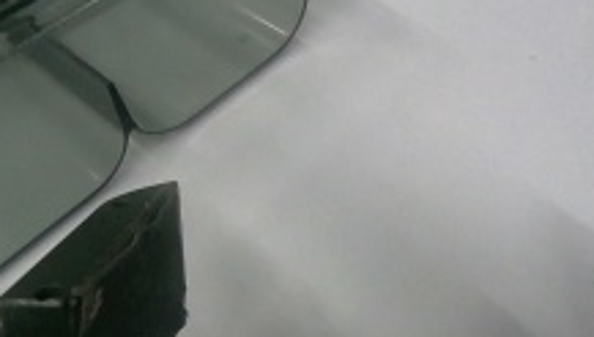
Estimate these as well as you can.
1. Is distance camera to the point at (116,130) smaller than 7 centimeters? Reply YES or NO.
NO
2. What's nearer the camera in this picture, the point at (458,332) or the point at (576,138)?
The point at (458,332)
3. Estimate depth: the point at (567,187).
Roughly 13.6 centimeters
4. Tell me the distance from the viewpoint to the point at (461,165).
Roughly 14.2 centimeters
